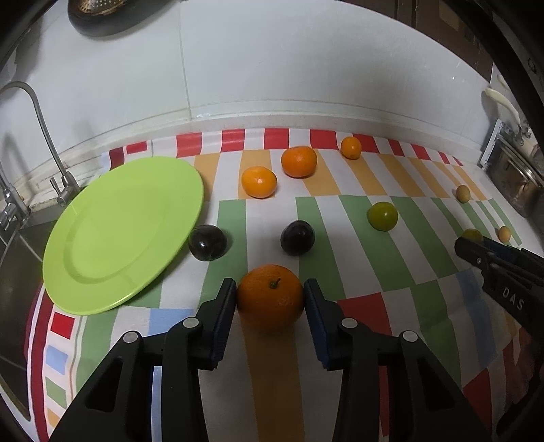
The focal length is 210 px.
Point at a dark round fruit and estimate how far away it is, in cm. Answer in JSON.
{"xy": [297, 240], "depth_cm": 15.5}
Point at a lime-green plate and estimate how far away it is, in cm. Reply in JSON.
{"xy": [121, 231], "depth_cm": 17.9}
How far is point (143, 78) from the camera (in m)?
0.209
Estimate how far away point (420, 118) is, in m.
0.291
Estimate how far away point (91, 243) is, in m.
0.167
